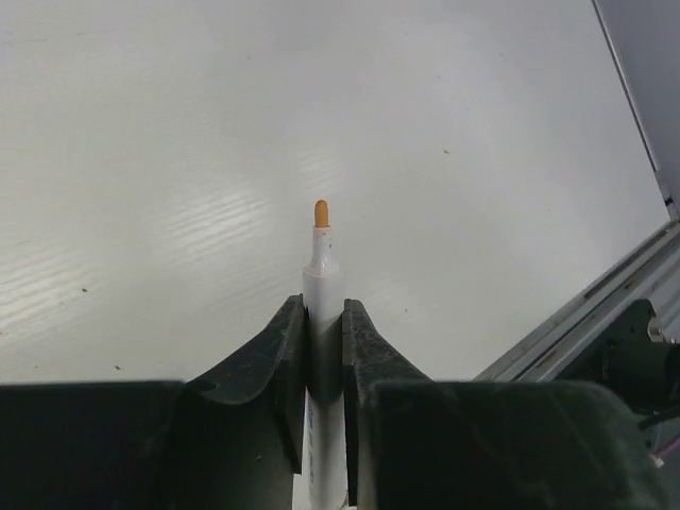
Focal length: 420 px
- closest between the surface at x=438, y=81 and the surface at x=522, y=58: The surface at x=438, y=81.
- distance between the surface at x=575, y=114 and the surface at x=328, y=305: 44 cm.
- the surface at x=575, y=114 depth from viewpoint: 44 cm.
- Euclidean distance the surface at x=277, y=120 to the surface at x=420, y=424: 27 cm.
- the surface at x=277, y=120 depth from viewpoint: 28 cm.
